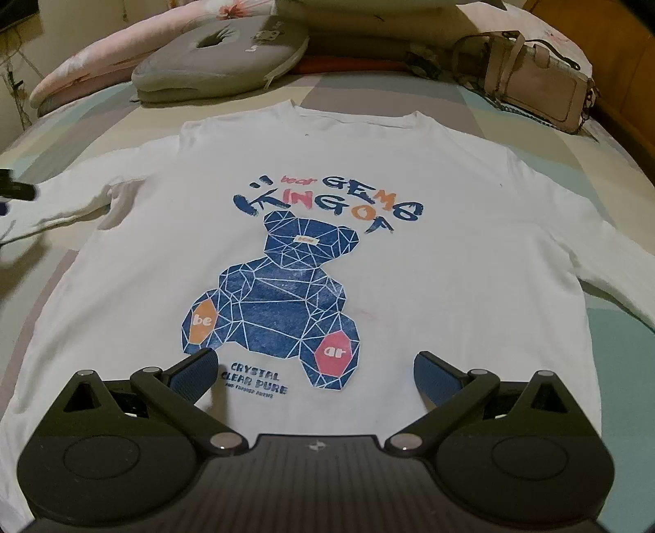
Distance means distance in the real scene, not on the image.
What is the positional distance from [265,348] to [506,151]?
319 millimetres

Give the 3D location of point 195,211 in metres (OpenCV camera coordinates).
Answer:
(-0.099, -0.058, 0.234)

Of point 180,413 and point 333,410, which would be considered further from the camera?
point 333,410

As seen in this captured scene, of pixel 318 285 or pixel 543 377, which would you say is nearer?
pixel 543 377

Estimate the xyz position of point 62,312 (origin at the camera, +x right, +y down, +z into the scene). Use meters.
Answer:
(-0.197, 0.024, 0.176)

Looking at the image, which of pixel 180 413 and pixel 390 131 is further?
pixel 390 131

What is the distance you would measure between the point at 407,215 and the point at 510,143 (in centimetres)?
23.9

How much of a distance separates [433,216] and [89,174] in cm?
40.5

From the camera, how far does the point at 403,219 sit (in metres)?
0.214

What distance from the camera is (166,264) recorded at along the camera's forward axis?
0.656 ft

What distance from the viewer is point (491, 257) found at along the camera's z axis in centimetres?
19.0

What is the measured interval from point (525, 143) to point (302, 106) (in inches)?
12.08

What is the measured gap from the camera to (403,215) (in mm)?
217

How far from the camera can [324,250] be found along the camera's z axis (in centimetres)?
20.0

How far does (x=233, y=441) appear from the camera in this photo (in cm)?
5.8

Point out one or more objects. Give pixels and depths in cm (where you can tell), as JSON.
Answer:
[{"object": "chain", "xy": [524, 113]}, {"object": "white long-sleeved shirt", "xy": [135, 245], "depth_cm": 21.5}]

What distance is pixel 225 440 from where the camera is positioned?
0.058 metres

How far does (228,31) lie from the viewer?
437mm
